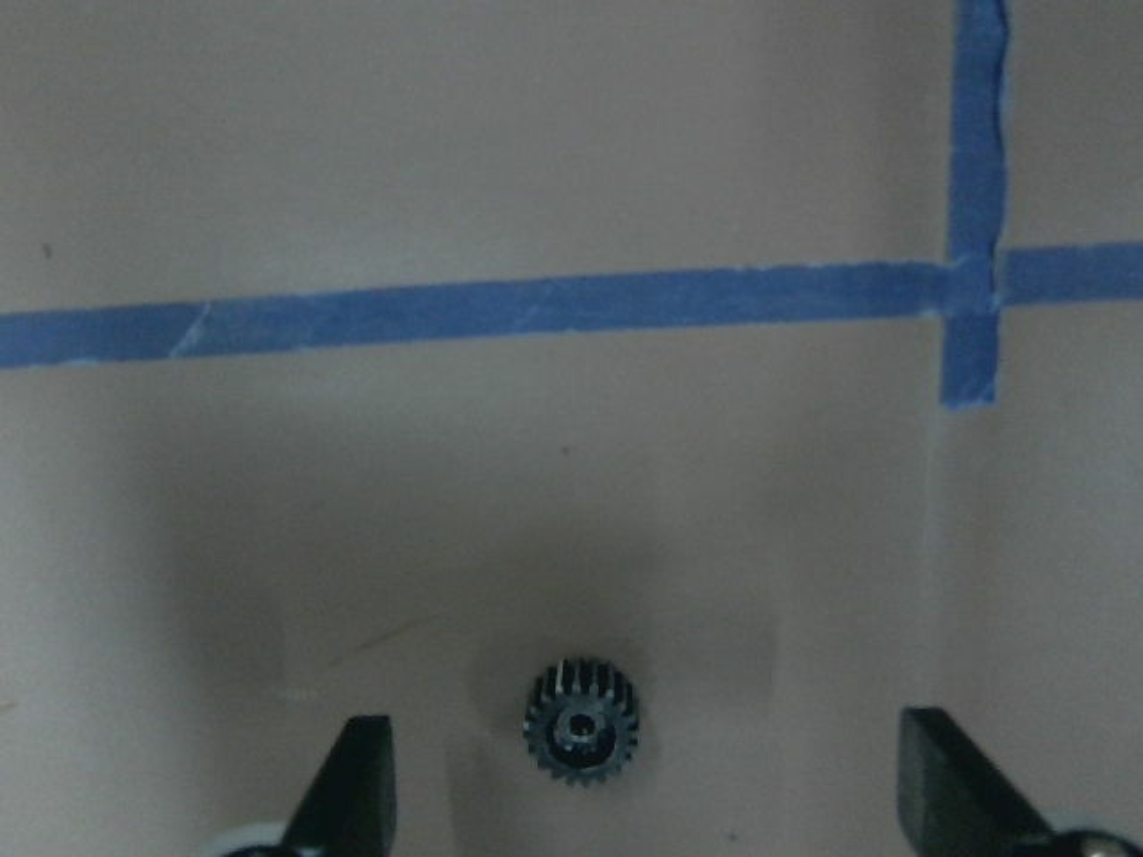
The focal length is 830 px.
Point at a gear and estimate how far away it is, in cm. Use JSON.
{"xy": [581, 722], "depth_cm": 16.0}
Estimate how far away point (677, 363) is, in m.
0.149
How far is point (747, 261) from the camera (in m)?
0.145
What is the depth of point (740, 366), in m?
0.149
